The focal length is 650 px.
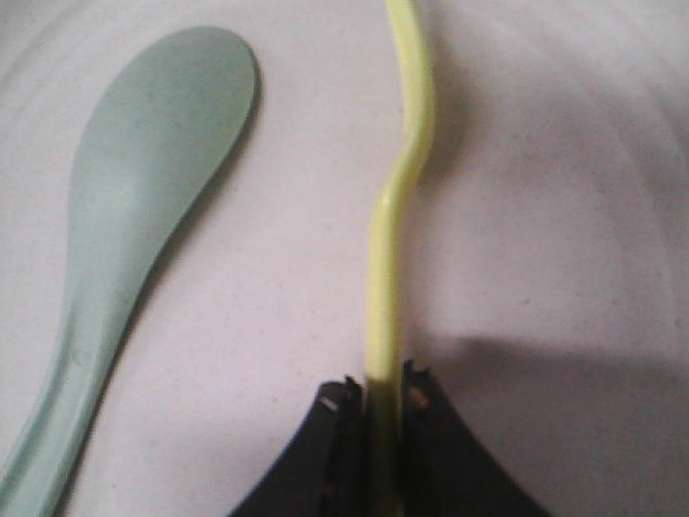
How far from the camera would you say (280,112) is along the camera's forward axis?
0.154 meters

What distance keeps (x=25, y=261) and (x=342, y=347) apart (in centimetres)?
8.3

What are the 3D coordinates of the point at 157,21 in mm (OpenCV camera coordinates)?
(-46, -58, 161)

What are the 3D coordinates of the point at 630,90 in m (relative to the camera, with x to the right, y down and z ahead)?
(0.059, -0.035, 0.133)

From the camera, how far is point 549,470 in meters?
0.130

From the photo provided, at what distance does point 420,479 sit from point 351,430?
1.2cm

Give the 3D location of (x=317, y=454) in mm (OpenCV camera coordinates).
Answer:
(-4, 26, 87)

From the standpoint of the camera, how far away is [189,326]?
0.153m

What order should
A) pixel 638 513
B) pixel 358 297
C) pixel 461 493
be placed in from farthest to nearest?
pixel 358 297
pixel 638 513
pixel 461 493

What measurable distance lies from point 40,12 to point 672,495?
0.175 m

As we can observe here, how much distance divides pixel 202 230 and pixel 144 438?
5.0cm

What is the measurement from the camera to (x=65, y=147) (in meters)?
0.165

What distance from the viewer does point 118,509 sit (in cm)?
15.2

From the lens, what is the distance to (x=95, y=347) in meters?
0.152

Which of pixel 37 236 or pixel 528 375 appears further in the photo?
pixel 37 236

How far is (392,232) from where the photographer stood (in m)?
0.137

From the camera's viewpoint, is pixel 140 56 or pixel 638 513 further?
pixel 140 56

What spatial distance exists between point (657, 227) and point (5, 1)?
15.7 centimetres

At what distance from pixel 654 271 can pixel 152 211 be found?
4.21 inches

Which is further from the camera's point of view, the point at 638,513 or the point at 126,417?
the point at 126,417

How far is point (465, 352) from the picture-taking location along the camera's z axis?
0.452 ft

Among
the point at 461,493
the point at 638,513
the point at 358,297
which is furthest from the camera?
the point at 358,297

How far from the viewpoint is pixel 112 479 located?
15.3 centimetres
